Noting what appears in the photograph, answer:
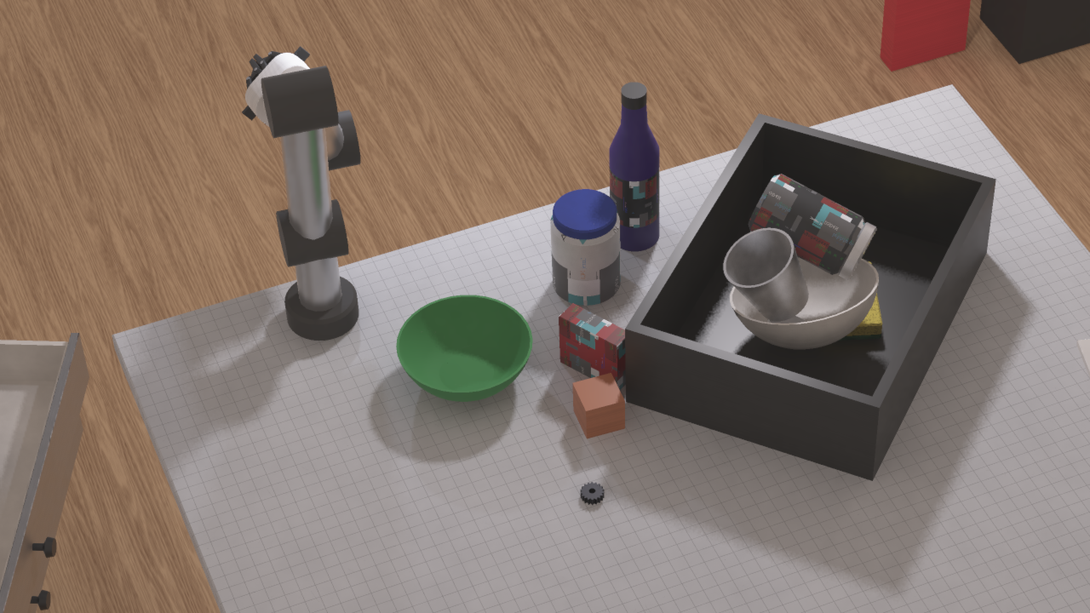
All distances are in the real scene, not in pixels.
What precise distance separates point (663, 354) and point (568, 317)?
13.6 centimetres

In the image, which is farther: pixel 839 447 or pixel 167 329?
pixel 167 329

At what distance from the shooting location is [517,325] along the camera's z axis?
297.9 cm

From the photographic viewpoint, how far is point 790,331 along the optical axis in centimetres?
287.4

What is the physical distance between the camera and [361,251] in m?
4.305

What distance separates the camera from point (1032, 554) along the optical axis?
276.7 cm

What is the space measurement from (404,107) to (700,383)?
1806 millimetres

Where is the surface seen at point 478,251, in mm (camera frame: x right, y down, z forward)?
(-82, -67, 3128)

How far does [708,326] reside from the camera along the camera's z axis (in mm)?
3022

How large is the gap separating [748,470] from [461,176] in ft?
5.445

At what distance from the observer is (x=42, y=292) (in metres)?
4.258

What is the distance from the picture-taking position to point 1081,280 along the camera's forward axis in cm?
306.1

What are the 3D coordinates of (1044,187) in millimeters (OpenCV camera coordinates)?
(851, -202, 4365)

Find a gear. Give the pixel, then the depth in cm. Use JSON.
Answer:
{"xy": [592, 493], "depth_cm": 284.7}

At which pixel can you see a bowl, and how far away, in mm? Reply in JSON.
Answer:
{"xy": [464, 346], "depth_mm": 3006}

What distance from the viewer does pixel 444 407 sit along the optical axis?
294.6 centimetres

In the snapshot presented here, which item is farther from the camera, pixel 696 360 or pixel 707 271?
pixel 707 271

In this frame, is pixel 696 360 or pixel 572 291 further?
pixel 572 291

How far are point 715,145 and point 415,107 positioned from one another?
0.541 meters
